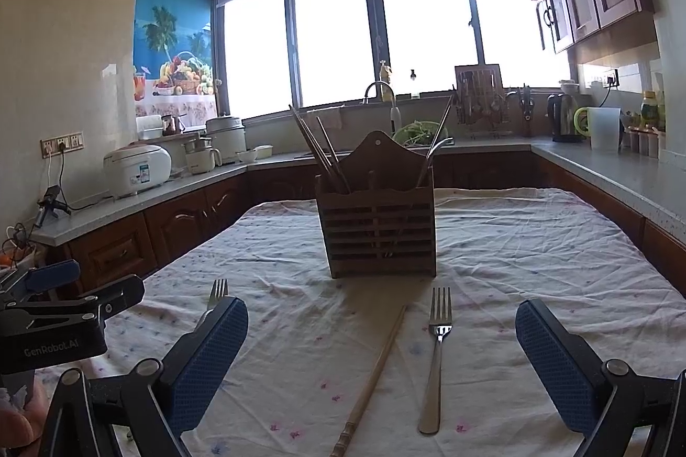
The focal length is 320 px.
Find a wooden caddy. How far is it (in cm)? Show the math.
Location: (378, 226)
Opposite edges: (372, 133), (377, 275)
Apparent size = sqrt((377 - 372)**2 + (275 - 133)**2) = 142 px
Actual size ~ 19.4 cm
Distance = focal length * actual size / apparent size = 320 * 19.4 / 142 = 43.7 cm
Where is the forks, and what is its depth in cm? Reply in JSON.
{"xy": [436, 362], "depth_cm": 25.2}
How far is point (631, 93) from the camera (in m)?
1.110
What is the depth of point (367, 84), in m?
2.145
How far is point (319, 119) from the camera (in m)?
2.047
